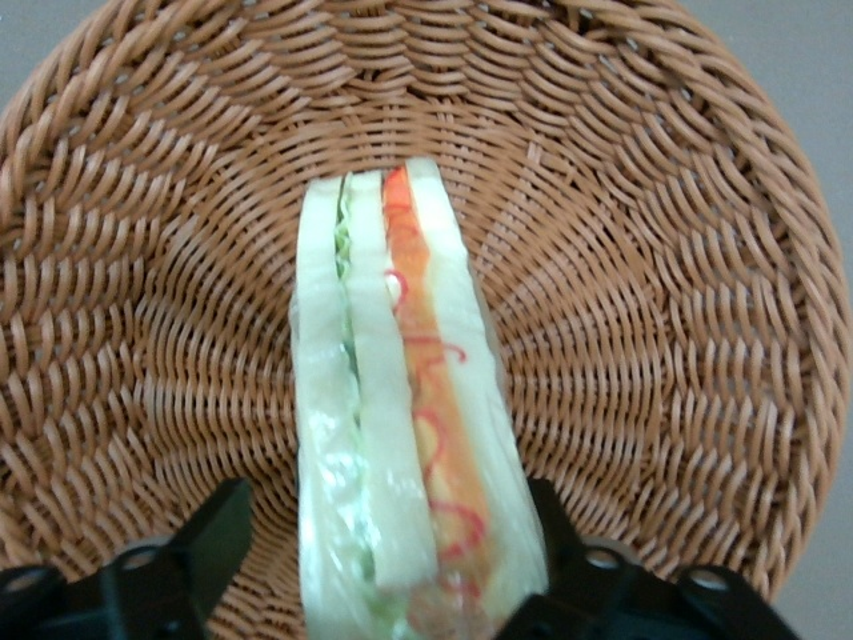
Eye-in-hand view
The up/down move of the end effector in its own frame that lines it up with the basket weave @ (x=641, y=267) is 6.8 cm up.
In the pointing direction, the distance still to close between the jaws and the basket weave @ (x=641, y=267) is 4.9 cm.
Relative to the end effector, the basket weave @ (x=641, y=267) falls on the right.
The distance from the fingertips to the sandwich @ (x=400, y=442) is 6.1 cm.
